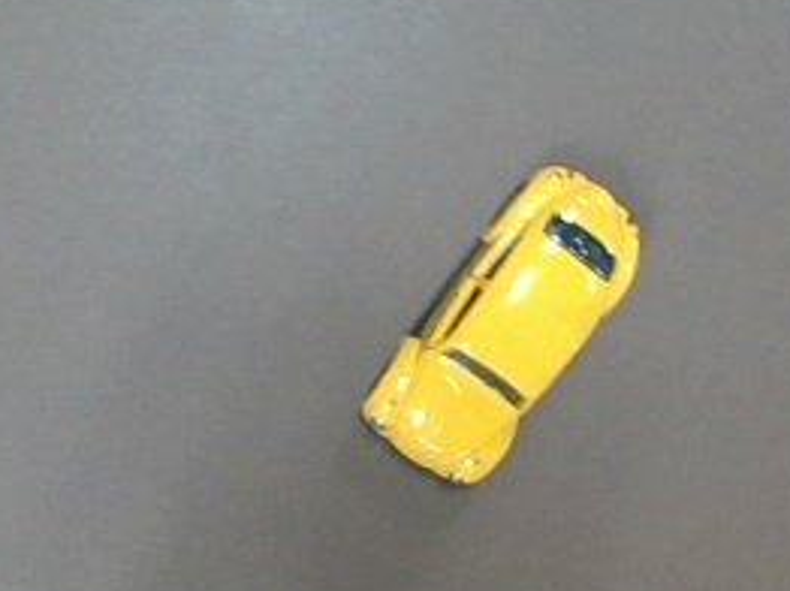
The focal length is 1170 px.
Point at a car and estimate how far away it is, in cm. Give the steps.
Location: (505, 324)
Edge pixels: (409, 458), (608, 190)
Span in pixels = sqrt((608 - 409)^2 + (458 - 190)^2) = 334 px
Actual span ≈ 10.8 cm
Depth = focal length * actual span / span in pixels = 1170 * 10.8 / 334 = 37.8 cm
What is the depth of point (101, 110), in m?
0.365
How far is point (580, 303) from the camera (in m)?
0.367
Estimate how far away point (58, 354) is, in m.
0.380
